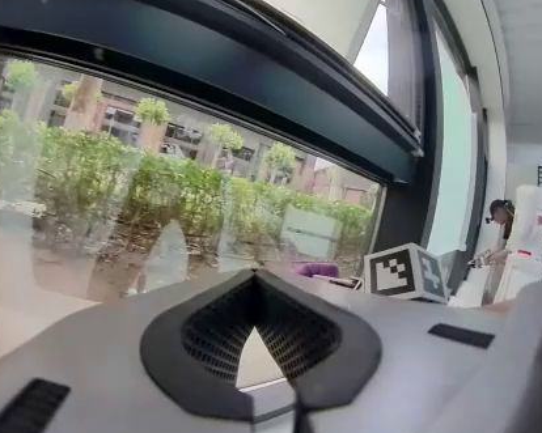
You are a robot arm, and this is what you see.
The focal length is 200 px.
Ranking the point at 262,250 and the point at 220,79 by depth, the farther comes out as the point at 262,250.
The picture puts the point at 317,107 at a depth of 22.3 cm.
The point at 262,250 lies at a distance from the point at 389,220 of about 33.5 cm.
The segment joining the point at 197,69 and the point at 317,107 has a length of 15.2 cm.
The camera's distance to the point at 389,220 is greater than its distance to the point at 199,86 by 30.7 cm.
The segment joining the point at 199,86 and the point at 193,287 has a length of 18.3 cm.
